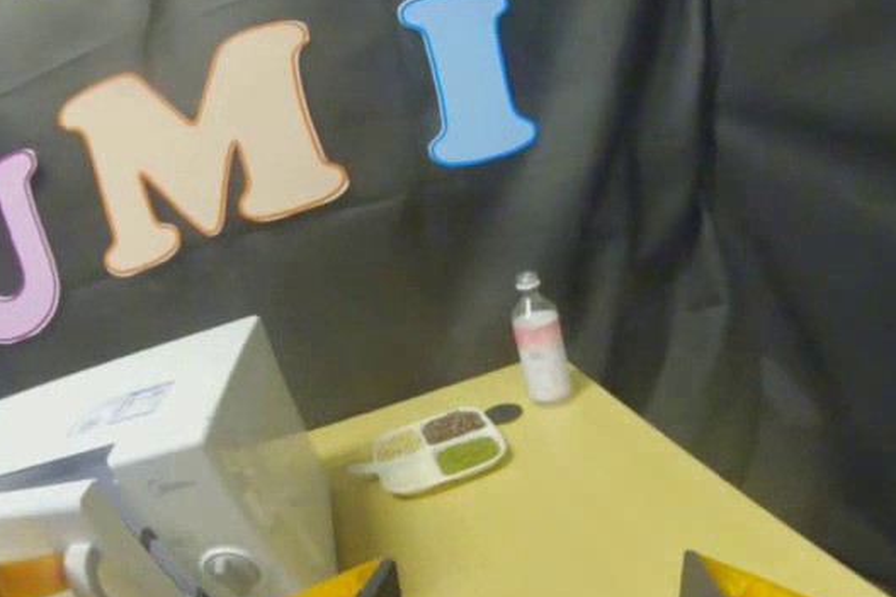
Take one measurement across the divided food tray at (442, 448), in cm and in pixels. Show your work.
Actual size ≈ 18.0 cm
Edge pixels: (368, 475), (501, 431)
Apparent size = sqrt((501 - 368)^2 + (475 - 431)^2) = 140 px
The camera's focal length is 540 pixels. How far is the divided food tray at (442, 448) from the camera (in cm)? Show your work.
Distance from the camera = focal length * actual size / apparent size = 540 * 18.0 / 140 = 69.4 cm
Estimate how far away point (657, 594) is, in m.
0.403
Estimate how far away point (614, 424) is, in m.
0.661
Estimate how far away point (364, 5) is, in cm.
59.3
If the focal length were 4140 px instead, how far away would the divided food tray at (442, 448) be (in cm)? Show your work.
Distance from the camera = focal length * actual size / apparent size = 4140 * 18.0 / 140 = 532.3 cm
